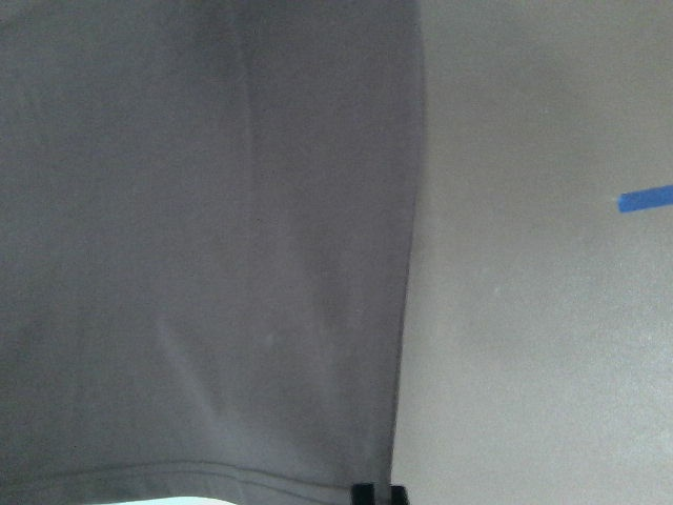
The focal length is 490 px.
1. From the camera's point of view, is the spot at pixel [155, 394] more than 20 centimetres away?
yes
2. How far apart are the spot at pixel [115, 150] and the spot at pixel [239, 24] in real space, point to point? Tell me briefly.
~12.1 centimetres
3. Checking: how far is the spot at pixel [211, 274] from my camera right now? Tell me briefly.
31.7 centimetres.
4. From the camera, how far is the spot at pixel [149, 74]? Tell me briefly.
Roughly 31.0 centimetres from the viewpoint.
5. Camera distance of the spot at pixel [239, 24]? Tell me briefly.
It's roughly 28.8 centimetres from the lens.
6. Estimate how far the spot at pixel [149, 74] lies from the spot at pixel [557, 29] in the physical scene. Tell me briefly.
24.0 centimetres or so.
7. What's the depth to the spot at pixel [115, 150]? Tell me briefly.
Its depth is about 32.8 centimetres.
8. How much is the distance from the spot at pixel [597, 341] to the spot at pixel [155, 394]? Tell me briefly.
My estimate is 27.7 centimetres.
